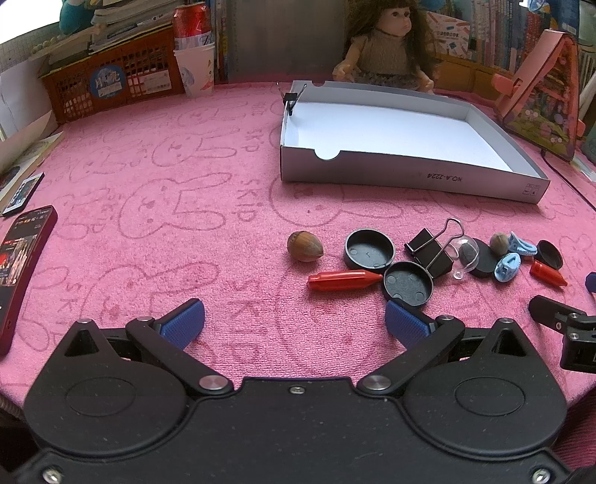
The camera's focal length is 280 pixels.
Please tell me the depth of the brown hazelnut located at (304, 246) as seen from the camera. Measure in m.
0.17

Can you tell how far the spot at (351, 358) is from the camera? Measure in m.
0.14

does the spot at (161, 337) sit closer to the lens than the spot at (251, 244) does
Answer yes or no.
yes

For the log: distance between the spot at (351, 358) and the brown hazelnut located at (304, 246)? Measure in m.
0.07

distance from camera to the spot at (249, 334)? Measure in m.
0.15

Depth reading at the spot at (453, 210)? Measure in m.
0.22

